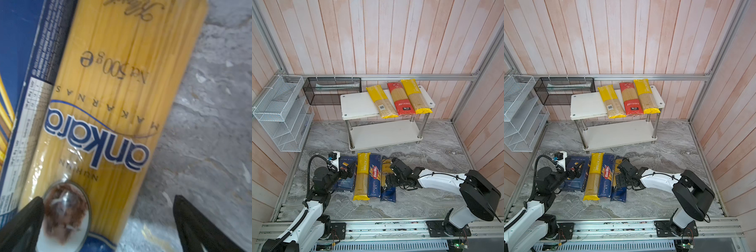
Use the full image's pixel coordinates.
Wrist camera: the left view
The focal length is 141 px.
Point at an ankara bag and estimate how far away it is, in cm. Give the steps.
Pixel: (112, 98)
Endpoints: (48, 103), (159, 137)
Span in pixels = √((159 - 48)² + (137 - 103)²) = 116 px
Physical span ≈ 7.8 cm
Depth = focal length · physical span / span in pixels = 141 · 7.8 / 116 = 9.5 cm
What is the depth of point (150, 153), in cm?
9.2
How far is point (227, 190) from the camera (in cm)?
9.8
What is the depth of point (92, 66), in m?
0.09
